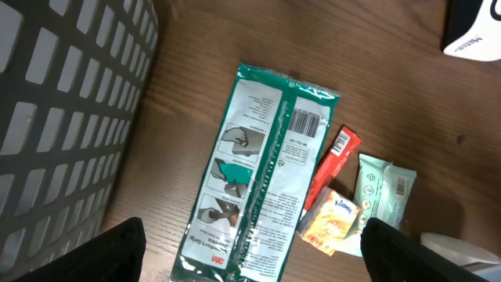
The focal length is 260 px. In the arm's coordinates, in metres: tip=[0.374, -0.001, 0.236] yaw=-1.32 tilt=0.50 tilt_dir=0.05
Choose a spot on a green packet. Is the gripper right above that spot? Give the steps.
Green packet: pixel (236, 245)
Where the gripper would land: (231, 173)
Gap right in the image ≈ 0.006 m
Gap up in the image ≈ -0.090 m
Image right, in the arm's axes = (cos(yaw), sin(yaw)) = (cos(-1.32), sin(-1.32)) = (0.248, -0.969)
Image up, in the arm's axes = (-sin(yaw), cos(yaw)) = (0.969, 0.248)
Move = gap right * image right + gap up * image up = 0.006 * (0.248, -0.969) + (-0.090) * (0.969, 0.248) = (-0.086, -0.028) m
Target = tip + move = (0.374, -0.001) + (-0.086, -0.028) = (0.288, -0.029) m
Length of the move = sqrt((-0.086)^2 + (-0.028)^2) = 0.090 m
Lined up (within 0.02 m)? 0.090 >= 0.02, so no
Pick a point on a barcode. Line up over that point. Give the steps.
Barcode: pixel (305, 120)
Where the gripper would land: (231, 173)
Gap right in the image ≈ 0.094 m
Gap up in the image ≈ 0.069 m
Image right, in the arm's axes = (cos(yaw), sin(yaw)) = (cos(-1.32), sin(-1.32)) = (0.248, -0.969)
Image up, in the arm's axes = (-sin(yaw), cos(yaw)) = (0.969, 0.248)
Move = gap right * image right + gap up * image up = 0.094 * (0.248, -0.969) + 0.069 * (0.969, 0.248) = (0.090, -0.074) m
Target = tip + move = (0.374, -0.001) + (0.090, -0.074) = (0.464, -0.075) m
Length of the move = sqrt(0.090^2 + (-0.074)^2) = 0.117 m
Lined up before moving (within 0.02 m)? 0.117 >= 0.02, so no
